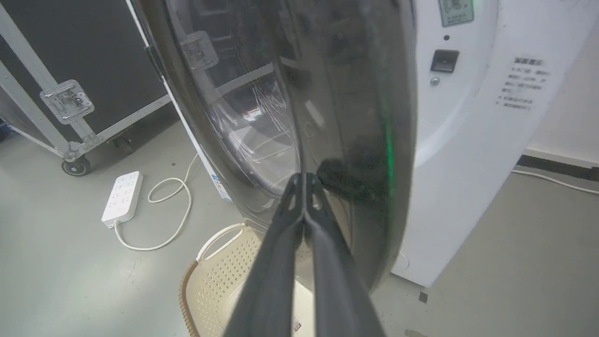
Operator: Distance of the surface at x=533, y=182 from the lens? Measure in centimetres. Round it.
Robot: 68 cm
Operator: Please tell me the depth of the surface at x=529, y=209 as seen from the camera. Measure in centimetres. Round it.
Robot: 61 cm
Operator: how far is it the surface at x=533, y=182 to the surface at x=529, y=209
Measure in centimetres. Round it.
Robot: 13 cm
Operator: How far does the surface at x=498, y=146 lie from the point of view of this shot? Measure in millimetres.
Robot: 236 mm
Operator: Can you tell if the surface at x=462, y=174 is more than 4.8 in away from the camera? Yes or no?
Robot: yes
